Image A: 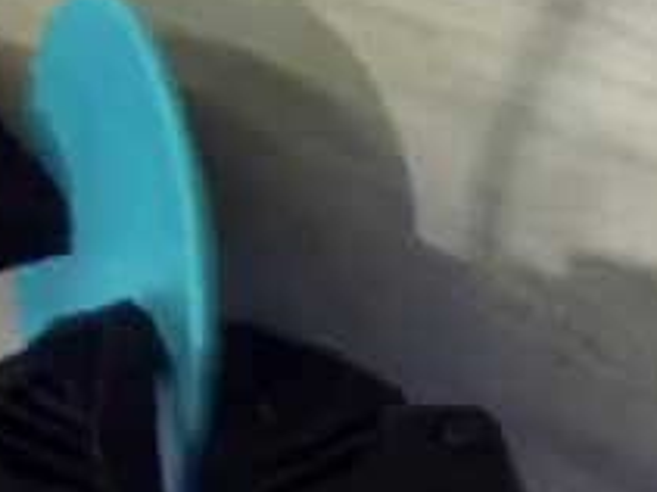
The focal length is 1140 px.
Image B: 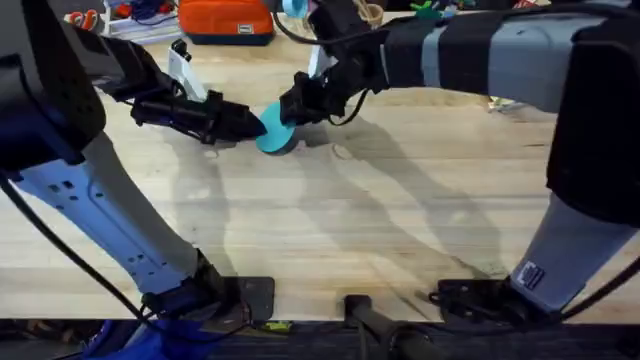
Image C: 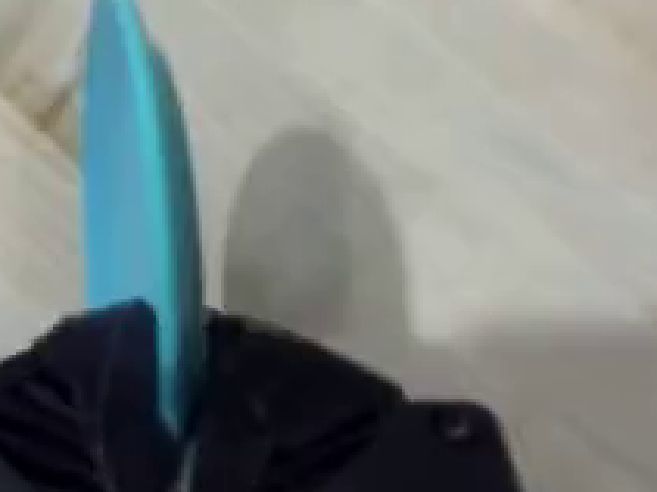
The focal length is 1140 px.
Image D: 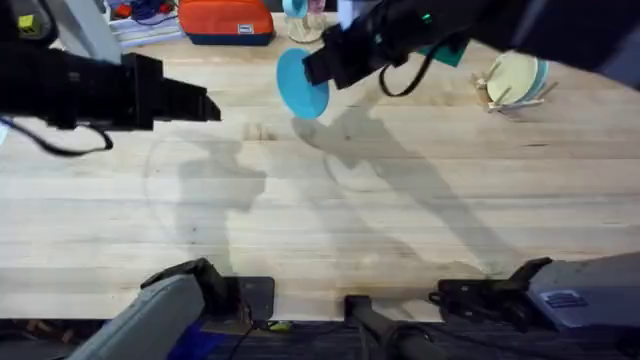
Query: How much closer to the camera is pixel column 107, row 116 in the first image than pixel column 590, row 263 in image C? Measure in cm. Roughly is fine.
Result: 16
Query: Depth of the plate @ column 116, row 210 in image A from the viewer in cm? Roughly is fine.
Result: 21
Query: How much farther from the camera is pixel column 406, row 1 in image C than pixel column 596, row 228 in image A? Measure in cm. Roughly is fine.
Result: 19
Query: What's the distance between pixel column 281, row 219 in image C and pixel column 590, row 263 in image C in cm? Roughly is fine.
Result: 10
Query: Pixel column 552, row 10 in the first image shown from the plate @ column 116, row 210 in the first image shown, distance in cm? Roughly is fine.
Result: 8
